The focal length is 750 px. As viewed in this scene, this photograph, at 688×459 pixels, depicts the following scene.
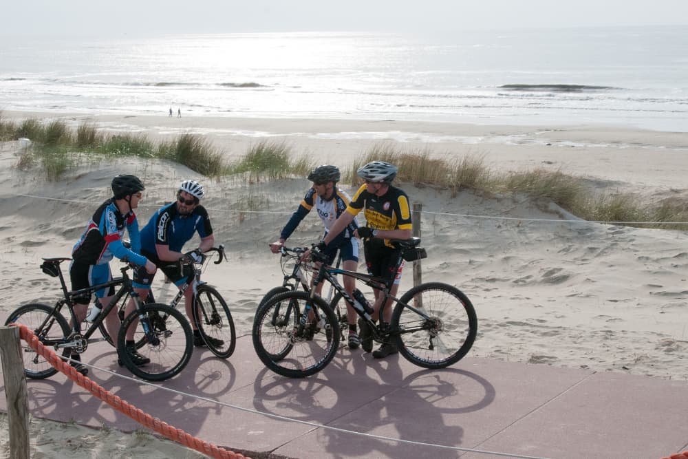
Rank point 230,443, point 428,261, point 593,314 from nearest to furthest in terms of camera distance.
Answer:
point 230,443 < point 593,314 < point 428,261

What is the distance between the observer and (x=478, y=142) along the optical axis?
26.0 metres

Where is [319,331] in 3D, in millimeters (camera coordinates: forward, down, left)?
(6352, 865, 207)

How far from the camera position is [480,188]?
11938 millimetres

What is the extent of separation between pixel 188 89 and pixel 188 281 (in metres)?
54.9

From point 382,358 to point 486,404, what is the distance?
4.22 feet

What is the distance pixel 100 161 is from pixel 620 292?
985 centimetres

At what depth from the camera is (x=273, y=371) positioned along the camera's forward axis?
19.9 ft

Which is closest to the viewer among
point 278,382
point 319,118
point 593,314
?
point 278,382

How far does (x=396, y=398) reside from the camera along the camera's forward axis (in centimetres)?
558

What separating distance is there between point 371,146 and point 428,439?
19.0 meters

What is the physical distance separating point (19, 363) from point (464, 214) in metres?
8.25

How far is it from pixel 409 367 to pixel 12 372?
320 centimetres

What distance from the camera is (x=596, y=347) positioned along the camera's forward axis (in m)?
6.77

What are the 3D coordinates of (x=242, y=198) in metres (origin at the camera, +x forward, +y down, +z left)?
(12.39, -0.51, 1.68)

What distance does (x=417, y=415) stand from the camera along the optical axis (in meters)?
5.23

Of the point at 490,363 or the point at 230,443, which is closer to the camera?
the point at 230,443

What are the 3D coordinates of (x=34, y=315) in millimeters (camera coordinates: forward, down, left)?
(6180, 711, 2562)

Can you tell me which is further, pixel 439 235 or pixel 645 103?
pixel 645 103

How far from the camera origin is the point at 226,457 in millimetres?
3898

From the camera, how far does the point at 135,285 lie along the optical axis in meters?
6.33

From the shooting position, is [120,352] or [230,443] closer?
[230,443]

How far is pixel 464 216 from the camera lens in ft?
36.5
